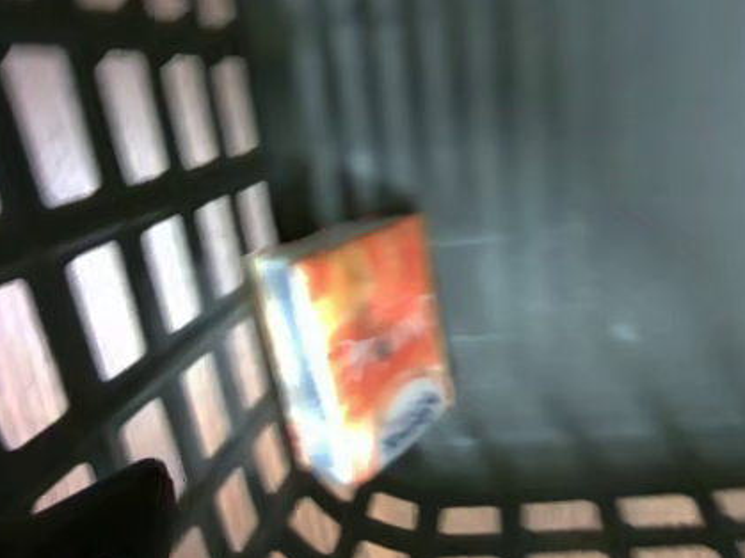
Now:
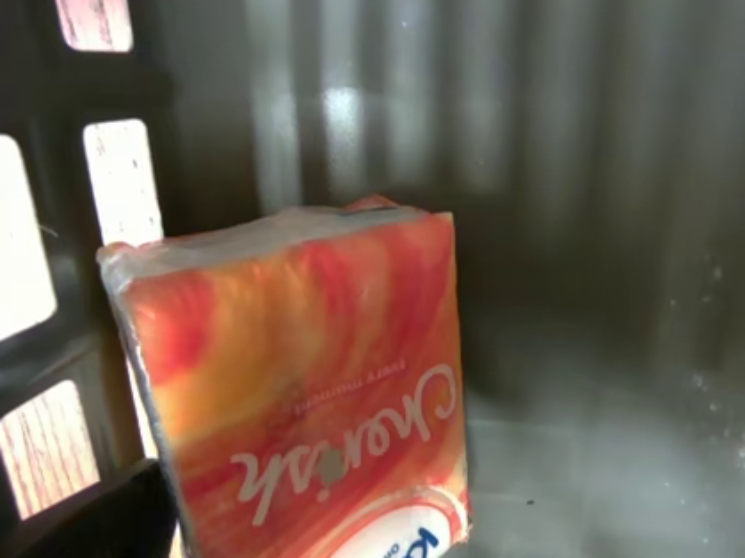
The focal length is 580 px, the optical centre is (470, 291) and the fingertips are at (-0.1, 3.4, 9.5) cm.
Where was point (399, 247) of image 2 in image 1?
[401, 232]
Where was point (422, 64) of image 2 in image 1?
[404, 137]
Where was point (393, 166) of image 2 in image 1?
[391, 193]
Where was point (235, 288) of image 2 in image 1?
[337, 256]
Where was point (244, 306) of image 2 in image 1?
[342, 265]
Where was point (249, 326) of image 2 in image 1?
[344, 274]
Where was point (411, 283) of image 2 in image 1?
[403, 254]
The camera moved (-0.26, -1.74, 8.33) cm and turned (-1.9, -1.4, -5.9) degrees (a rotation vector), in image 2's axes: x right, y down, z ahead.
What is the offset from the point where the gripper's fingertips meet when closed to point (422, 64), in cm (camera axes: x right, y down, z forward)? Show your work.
Same point in image 1: (404, 137)
Lens distortion: small
With the camera's turn undone = (404, 137) rotated by (1.9, 1.4, 5.9) degrees = (435, 111)
Shift in y = 111 - 64 = 47 px
Pixels from centre = 111 - 291 = -180 px
Depth = (focal length * move down - pixels from centre * move ahead) / shift = (580 * (-1.74) - (-180) * 8.33) / 47 = (-1009.2 - (-1499.4)) / 47 = 490.2 / 47 = 10.4 cm
Right of the camera = (x - centre x) * depth / focal length = (422 - 470) * 10.4 / 580 = -0.9 cm
Down from the camera = (y - centre y) * depth / focal length = (64 - 291) * 10.4 / 580 = -4.1 cm
Offset = (right, down, depth) - fingertips = (-0.9, -4.1, 10.4) - (-0.1, 3.4, 9.5) = (-0.8, -7.5, 0.9) cm
Between the fingers? no
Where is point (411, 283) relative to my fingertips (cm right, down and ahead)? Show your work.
Same point in image 1: (403, 254)
Lens distortion: small
With the camera's turn undone = (403, 254) rotated by (1.9, 1.4, 5.9) degrees = (422, 229)
Shift in y = 229 - 283 = -54 px
Pixels from centre = 229 - 291 = -62 px
Depth = (focal length * move down - pixels from centre * move ahead) / shift = (580 * (-1.74) - (-62) * 8.33) / (-54) = (-1009.2 - (-516.46)) / (-54) = -492.74 / (-54) = 9.1 cm
Right of the camera = (x - centre x) * depth / focal length = (411 - 470) * 9.1 / 580 = -0.9 cm
Down from the camera = (y - centre y) * depth / focal length = (283 - 291) * 9.1 / 580 = -0.1 cm
Offset = (right, down, depth) - fingertips = (-0.9, -0.1, 9.1) - (-0.1, 3.4, 9.5) = (-0.8, -3.5, -0.4) cm
Between the fingers? no
